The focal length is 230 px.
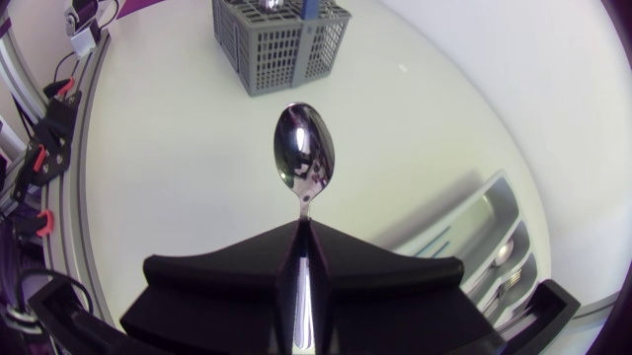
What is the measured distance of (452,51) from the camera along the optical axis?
20.04 inches

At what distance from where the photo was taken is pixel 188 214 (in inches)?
8.57

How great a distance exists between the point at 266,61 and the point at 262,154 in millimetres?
117

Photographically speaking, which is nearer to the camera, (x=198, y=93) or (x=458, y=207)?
(x=458, y=207)

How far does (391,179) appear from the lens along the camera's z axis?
0.931 ft

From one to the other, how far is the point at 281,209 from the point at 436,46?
0.676 metres

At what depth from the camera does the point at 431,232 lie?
0.675 feet

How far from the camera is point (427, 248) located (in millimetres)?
246

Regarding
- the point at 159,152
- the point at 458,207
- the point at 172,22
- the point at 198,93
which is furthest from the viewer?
the point at 172,22

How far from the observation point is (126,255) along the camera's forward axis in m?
0.178

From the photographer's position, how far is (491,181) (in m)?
0.247

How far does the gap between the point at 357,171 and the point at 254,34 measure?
20.6cm

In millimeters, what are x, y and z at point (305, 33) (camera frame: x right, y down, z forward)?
(-2, -161, 237)

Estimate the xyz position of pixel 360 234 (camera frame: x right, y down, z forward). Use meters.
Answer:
(0.062, 0.078, 0.243)

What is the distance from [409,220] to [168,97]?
38.5 cm

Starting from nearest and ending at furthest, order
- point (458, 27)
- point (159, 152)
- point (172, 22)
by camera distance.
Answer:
point (159, 152) < point (172, 22) < point (458, 27)

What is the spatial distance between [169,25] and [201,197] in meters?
0.453

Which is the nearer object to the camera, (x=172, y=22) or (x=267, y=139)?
(x=267, y=139)

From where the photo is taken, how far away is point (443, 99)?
0.404m

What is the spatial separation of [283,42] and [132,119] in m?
0.245

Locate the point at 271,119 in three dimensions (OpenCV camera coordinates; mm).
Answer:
(-48, -62, 293)

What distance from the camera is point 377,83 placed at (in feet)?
1.227

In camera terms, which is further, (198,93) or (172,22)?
(172,22)
